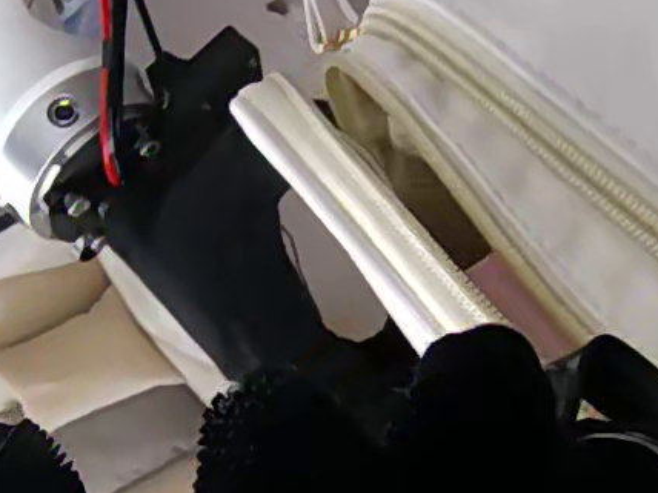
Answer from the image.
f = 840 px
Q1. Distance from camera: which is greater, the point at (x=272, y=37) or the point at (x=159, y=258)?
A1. The point at (x=272, y=37).

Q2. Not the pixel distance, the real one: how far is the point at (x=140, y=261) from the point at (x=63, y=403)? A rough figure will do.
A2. 19 inches.

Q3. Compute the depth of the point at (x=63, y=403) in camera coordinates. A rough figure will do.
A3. 30 inches.

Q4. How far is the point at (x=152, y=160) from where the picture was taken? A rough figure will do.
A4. 13 inches.

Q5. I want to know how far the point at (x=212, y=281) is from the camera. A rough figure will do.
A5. 12 inches.

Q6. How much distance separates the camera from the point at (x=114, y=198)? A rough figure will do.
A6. 13 inches.

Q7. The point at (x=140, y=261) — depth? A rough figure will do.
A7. 13 inches.

